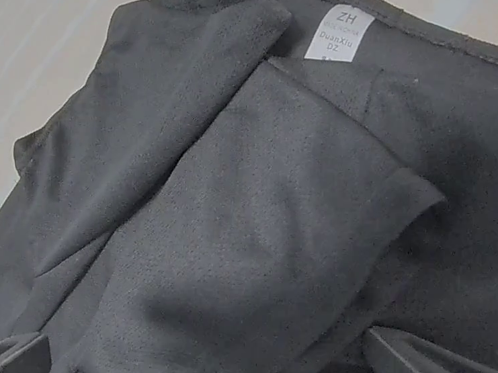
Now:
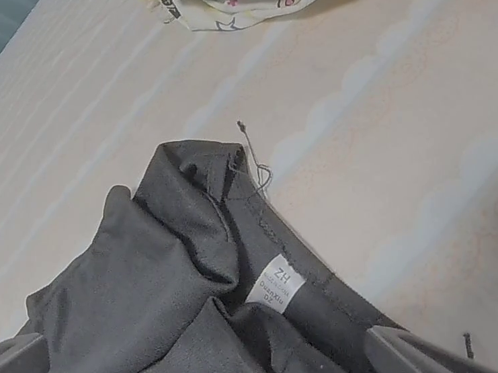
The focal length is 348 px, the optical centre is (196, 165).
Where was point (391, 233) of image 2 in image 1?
out of view
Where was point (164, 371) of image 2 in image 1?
[211, 155]
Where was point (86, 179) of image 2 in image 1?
[76, 32]
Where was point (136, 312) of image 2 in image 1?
[164, 103]
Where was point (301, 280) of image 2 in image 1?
[369, 18]
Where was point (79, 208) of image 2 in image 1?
[71, 58]
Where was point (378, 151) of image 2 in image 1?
out of view
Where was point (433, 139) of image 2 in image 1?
out of view
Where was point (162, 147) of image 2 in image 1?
out of view
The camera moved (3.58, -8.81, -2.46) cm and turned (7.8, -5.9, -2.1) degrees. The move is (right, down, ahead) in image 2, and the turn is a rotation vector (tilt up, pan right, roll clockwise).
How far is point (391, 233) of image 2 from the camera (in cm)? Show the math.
In image 1: out of view, so can't triangulate
Estimated depth ~ 13.3 cm
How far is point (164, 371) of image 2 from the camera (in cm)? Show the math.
In image 1: (211, 155)
Lens distortion: too large to triangulate
Estimated depth ~ 15.9 cm
